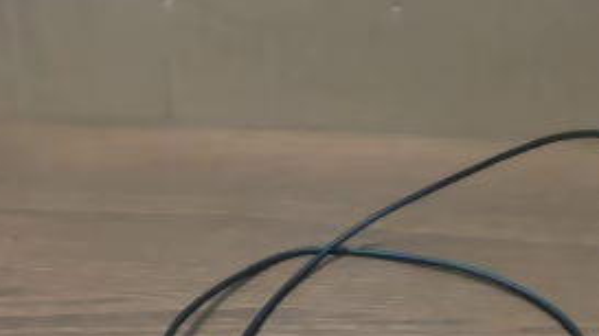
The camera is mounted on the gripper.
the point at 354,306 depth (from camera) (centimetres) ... 41.6
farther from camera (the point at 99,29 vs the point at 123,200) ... point at 99,29
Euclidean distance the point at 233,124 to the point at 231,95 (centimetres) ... 2.7
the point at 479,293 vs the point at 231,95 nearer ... point at 479,293
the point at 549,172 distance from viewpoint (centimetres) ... 56.9
